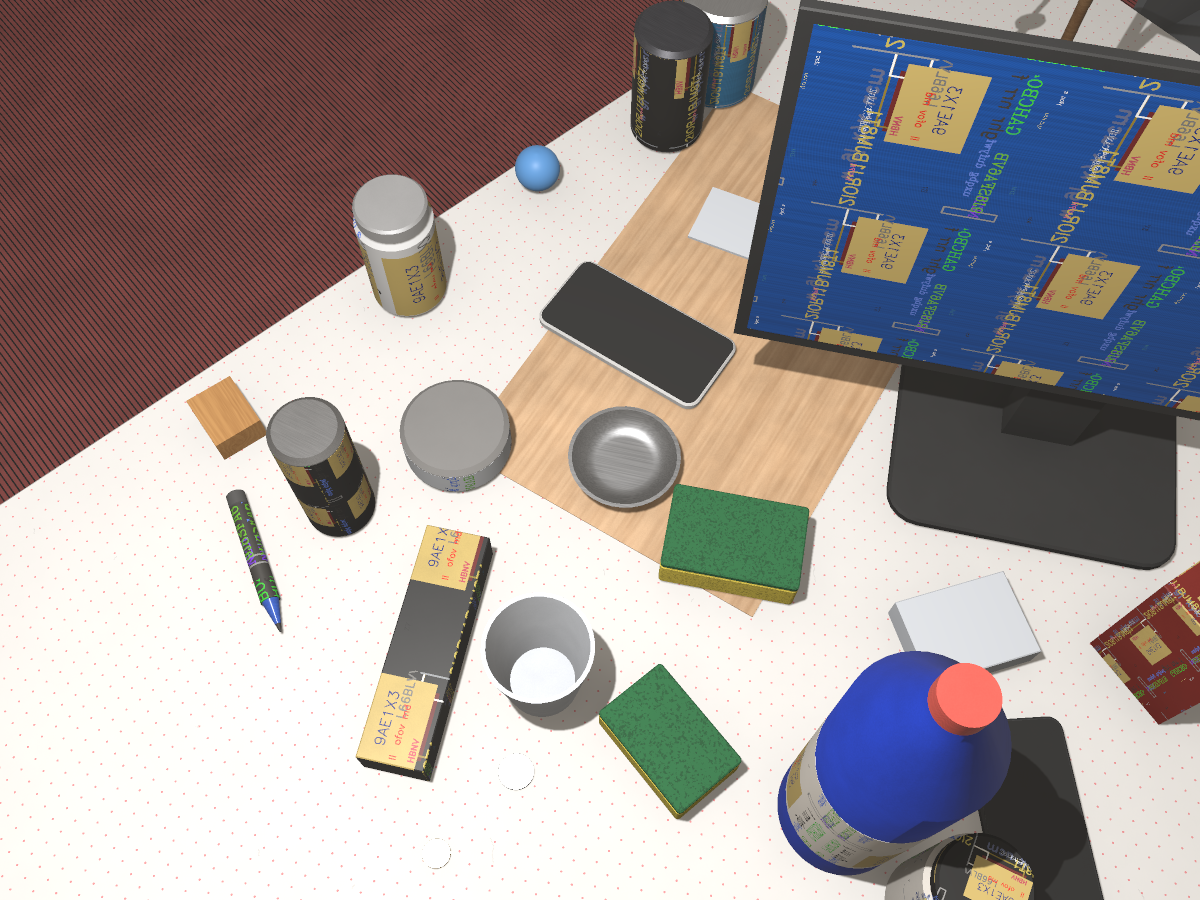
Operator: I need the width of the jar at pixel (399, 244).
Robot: 6.0 cm.
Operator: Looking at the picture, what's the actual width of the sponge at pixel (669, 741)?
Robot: 6.0 cm.
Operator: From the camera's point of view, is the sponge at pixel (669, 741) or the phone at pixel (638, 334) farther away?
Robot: The phone.
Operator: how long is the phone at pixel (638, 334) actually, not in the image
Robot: 15.5 cm.
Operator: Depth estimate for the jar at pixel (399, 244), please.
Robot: 90.1 cm.
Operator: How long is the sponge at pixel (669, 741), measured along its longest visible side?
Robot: 8.9 cm.
